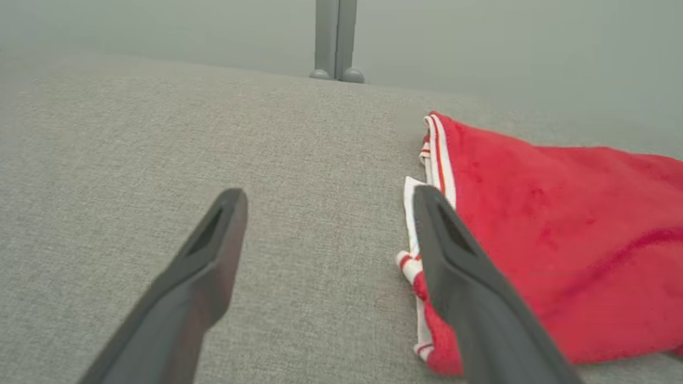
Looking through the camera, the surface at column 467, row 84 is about 0.75 meters away.
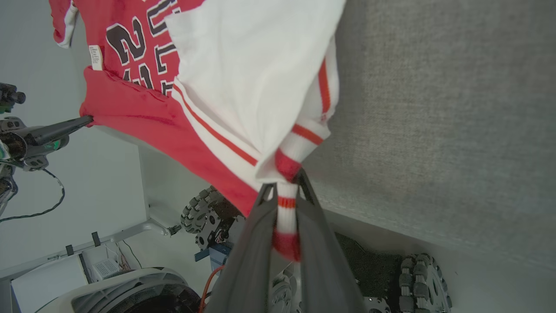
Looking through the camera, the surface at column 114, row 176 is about 0.89 meters away.
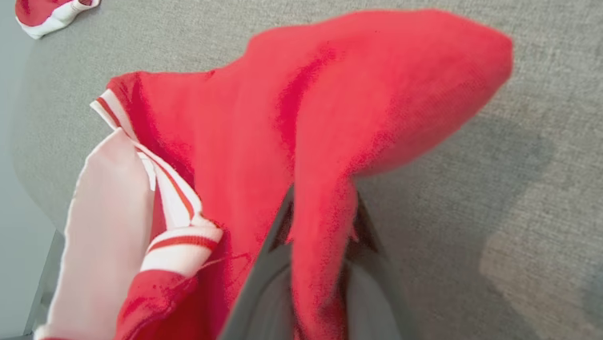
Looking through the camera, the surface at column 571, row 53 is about 0.12 meters away.
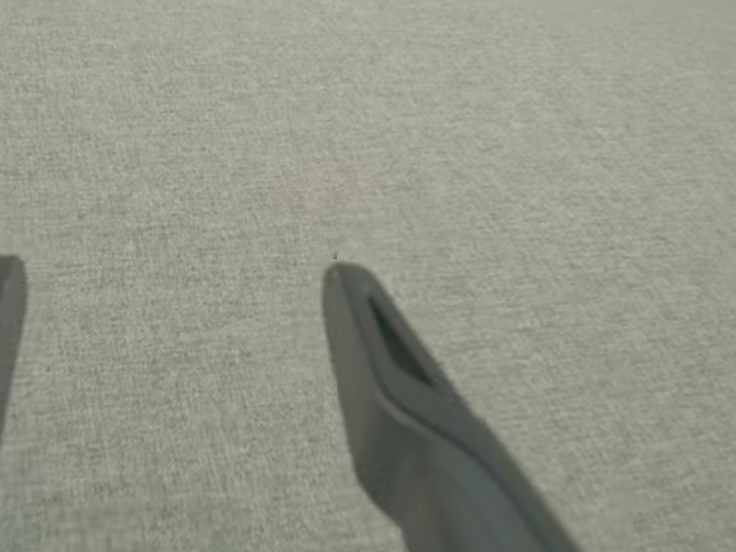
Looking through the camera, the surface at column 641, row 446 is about 0.21 meters away.
